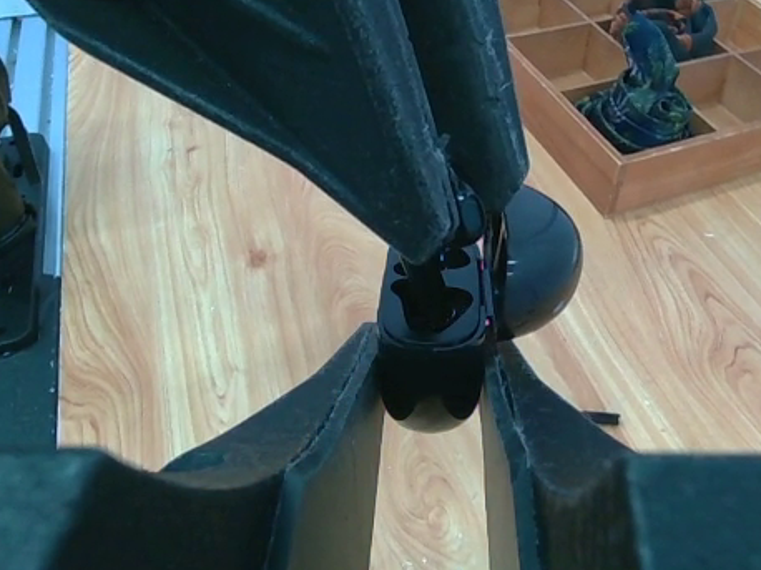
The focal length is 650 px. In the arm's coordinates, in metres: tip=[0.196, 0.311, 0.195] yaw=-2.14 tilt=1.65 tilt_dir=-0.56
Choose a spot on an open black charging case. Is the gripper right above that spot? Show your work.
Open black charging case: pixel (432, 314)
Going straight down, the gripper lands at: (433, 341)
Offset right in the image ≈ -0.001 m
Offset up in the image ≈ -0.016 m (as if seen from straight overhead; perspective puts the point's pixel above the landing spot)
Image right, in the arm's axes = (cos(yaw), sin(yaw)) = (cos(-2.14), sin(-2.14)) = (-0.539, -0.842)
Image up, in the arm's axes = (-sin(yaw), cos(yaw)) = (0.842, -0.539)
Move = offset right × image right + offset up × image up = -0.001 × (-0.539, -0.842) + (-0.016) × (0.842, -0.539) = (-0.013, 0.009) m
Goal = tip + move = (0.196, 0.311) + (-0.013, 0.009) = (0.183, 0.320) m
Length of the move = √((-0.013)² + 0.009²) = 0.016 m
Lined up (within 0.02 m)? 0.016 < 0.02, so yes
